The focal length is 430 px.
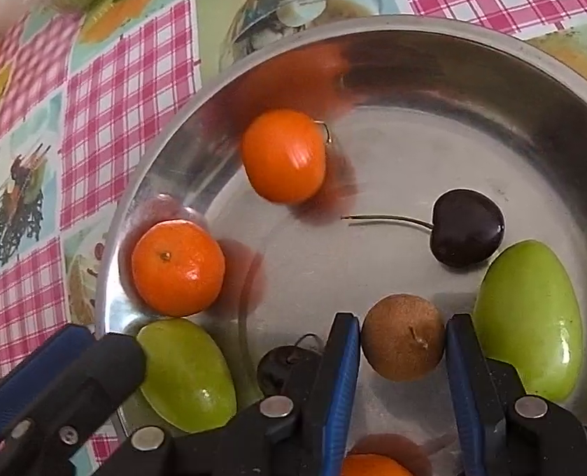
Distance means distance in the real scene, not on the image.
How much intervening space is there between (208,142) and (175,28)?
4.61 inches

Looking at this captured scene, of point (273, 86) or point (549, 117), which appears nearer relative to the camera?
point (549, 117)

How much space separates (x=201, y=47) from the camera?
0.23m

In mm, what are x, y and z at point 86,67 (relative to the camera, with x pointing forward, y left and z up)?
(287, 167, 124)

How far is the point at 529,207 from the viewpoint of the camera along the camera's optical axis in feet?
0.47

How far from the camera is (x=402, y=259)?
0.16m

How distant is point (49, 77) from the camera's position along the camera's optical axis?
0.31 metres

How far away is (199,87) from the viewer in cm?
22.9

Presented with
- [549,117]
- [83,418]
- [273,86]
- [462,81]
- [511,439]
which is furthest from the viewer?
[273,86]

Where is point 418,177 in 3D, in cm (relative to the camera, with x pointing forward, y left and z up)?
(16.5, -5.0, 2.4)

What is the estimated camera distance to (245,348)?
0.18 m

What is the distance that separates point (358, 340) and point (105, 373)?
0.08m

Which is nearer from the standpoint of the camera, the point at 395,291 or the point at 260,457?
the point at 260,457

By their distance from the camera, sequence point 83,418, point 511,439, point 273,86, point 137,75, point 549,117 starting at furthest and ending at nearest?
point 137,75 > point 273,86 > point 549,117 > point 83,418 > point 511,439

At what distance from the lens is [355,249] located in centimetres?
17.2

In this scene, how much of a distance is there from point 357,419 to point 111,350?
0.10 m

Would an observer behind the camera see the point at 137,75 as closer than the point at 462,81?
No

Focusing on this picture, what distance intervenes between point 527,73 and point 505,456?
126mm

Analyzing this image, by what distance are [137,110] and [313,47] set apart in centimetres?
13.4

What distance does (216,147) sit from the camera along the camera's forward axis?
0.19m

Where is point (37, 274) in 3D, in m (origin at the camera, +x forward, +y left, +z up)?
(0.263, 0.183, -0.027)

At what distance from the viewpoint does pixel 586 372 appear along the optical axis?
122 mm

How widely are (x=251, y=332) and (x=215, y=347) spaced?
0.74 inches
